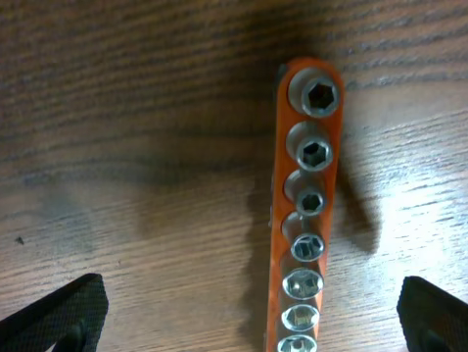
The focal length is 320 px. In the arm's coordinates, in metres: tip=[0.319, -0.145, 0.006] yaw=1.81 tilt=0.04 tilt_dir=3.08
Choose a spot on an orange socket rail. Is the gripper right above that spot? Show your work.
Orange socket rail: at (309, 89)
Where the gripper would land: (251, 258)
Gap right in the image ≈ 0.013 m
Gap up in the image ≈ 0.059 m
Image right, in the arm's axes = (cos(yaw), sin(yaw)) = (cos(1.81), sin(1.81)) = (-0.237, 0.972)
Image up, in the arm's axes = (-sin(yaw), cos(yaw)) = (-0.972, -0.237)
Move = gap right × image right + gap up × image up = 0.013 × (-0.237, 0.972) + 0.059 × (-0.972, -0.237) = (-0.060, -0.001) m
Target = tip + move = (0.319, -0.145) + (-0.060, -0.001) = (0.259, -0.146) m
Distance to move = √((-0.060)² + (-0.001)²) = 0.060 m
Lined up (within 0.02 m)? 0.060 ≥ 0.02, so no
